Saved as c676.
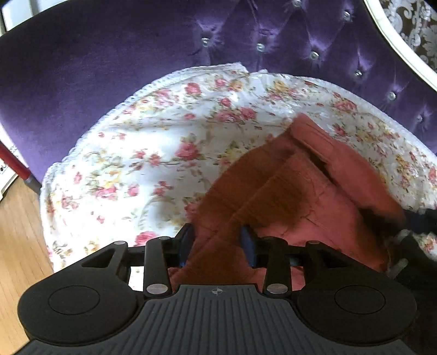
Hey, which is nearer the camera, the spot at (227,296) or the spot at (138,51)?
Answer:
It looks like the spot at (227,296) is nearer.
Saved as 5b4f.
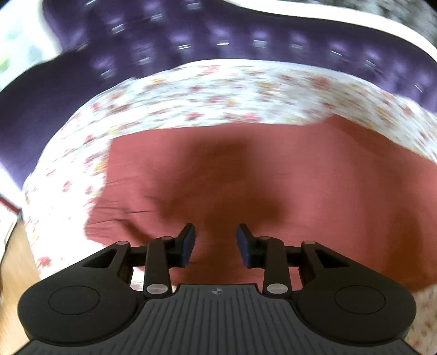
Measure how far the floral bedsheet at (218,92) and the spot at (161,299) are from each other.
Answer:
The distance is about 13.9 inches.
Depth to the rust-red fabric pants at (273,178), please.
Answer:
It's 8.1 inches away.
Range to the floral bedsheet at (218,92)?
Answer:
13.6 inches, roughly.
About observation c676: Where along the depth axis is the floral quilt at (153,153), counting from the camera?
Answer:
Looks like 8.1 inches.
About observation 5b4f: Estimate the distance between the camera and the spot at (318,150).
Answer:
The camera is 8.6 inches from the spot at (318,150).
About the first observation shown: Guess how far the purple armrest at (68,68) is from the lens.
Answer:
I'd estimate 6.5 inches.
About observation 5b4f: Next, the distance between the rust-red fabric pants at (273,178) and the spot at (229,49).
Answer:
About 15.9 inches apart.
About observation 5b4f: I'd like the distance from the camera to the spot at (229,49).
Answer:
The depth is 17.1 inches.
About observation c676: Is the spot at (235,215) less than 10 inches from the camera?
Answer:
yes
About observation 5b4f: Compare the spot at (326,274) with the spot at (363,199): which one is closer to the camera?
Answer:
Looks like the spot at (326,274).
